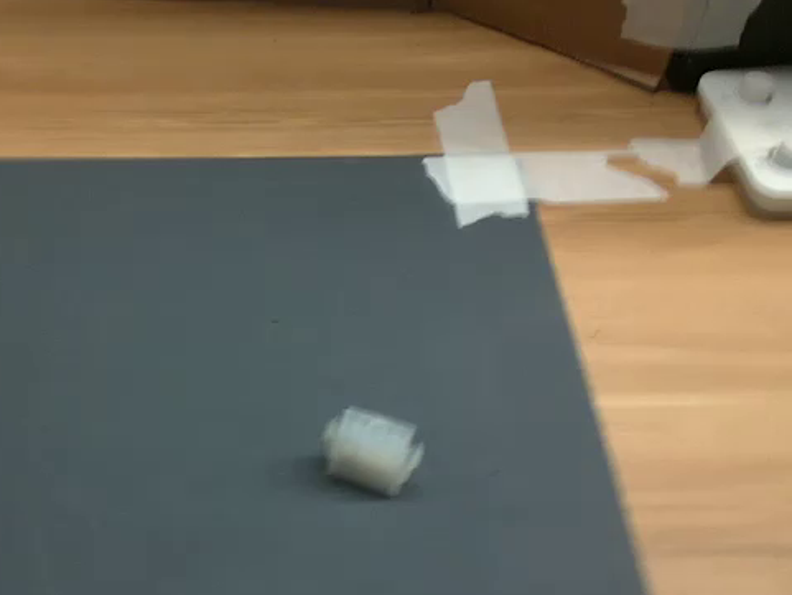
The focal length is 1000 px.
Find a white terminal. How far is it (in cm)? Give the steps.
Position in the image: (372, 452)
Edges: (323, 434), (417, 465)
Apparent size = √((417 − 323)² + (465 − 434)²) = 99 px
Actual size ≈ 3.2 cm
Distance from the camera = focal length × actual size / apparent size = 1000 × 3.2 / 99 = 32.3 cm
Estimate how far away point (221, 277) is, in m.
0.39
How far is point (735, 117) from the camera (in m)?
0.44
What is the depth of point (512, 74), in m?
0.48
